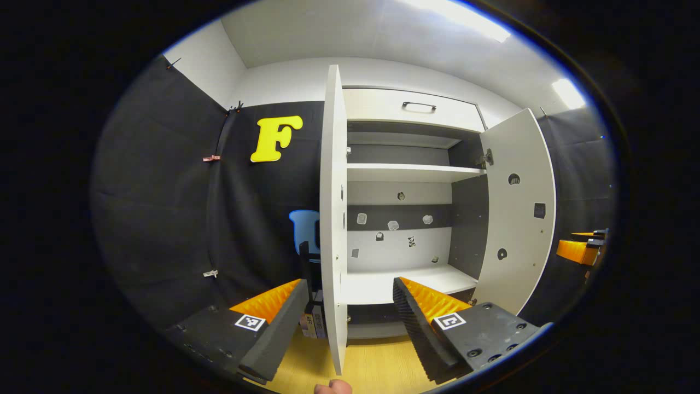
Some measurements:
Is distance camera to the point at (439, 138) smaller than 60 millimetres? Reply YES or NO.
NO
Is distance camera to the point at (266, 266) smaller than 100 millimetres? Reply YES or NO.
NO
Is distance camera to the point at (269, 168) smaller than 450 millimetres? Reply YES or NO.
YES
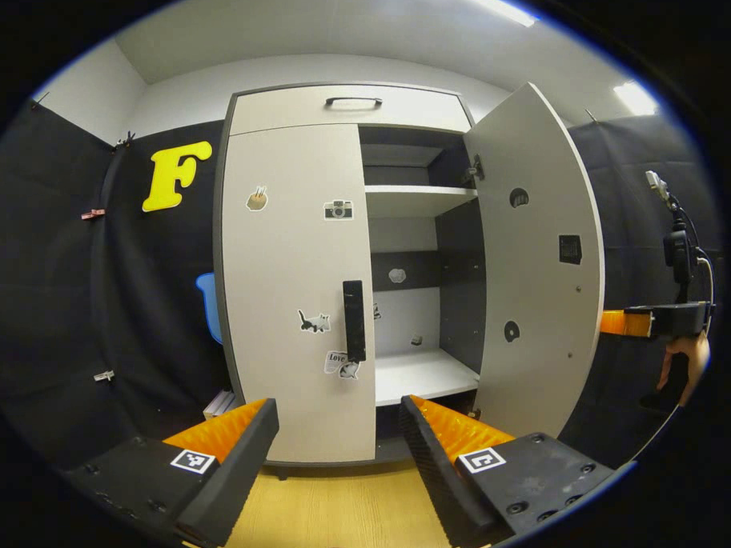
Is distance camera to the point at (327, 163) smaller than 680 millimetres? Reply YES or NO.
YES
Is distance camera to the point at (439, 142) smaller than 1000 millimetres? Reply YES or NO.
YES
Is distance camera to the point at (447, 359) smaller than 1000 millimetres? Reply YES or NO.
YES
